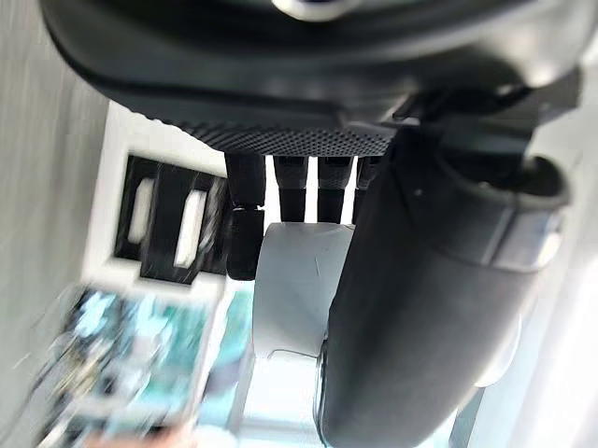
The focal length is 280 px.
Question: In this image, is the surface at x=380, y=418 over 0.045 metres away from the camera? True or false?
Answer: true

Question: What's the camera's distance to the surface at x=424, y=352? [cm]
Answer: 5.2 centimetres

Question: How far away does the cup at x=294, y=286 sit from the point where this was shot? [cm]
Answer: 12.1 centimetres

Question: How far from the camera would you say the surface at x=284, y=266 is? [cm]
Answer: 12.4 centimetres

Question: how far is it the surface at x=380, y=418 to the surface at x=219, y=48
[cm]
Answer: 7.8 centimetres

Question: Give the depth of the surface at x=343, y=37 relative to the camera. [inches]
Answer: 1.5 inches

